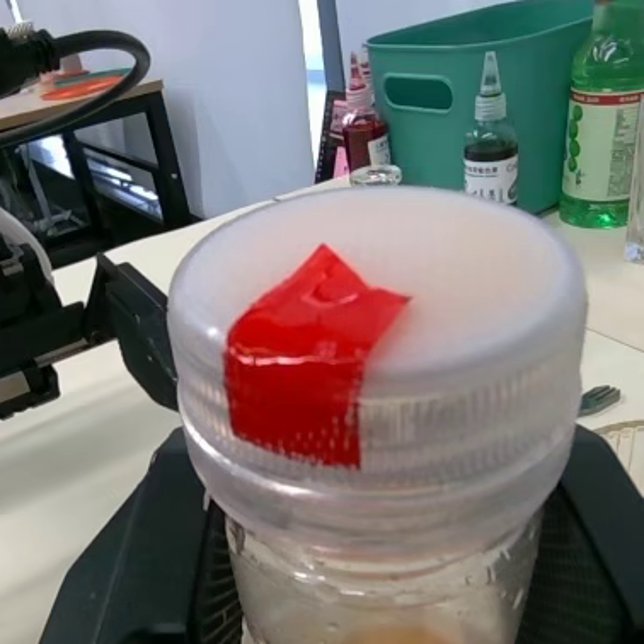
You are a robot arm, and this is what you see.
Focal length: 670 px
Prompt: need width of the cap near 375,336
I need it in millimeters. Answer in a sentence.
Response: The cap near 375,336 is roughly 36 mm across.

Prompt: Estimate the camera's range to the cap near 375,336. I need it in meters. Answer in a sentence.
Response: In camera coordinates, the cap near 375,336 has a depth of 0.055 m.

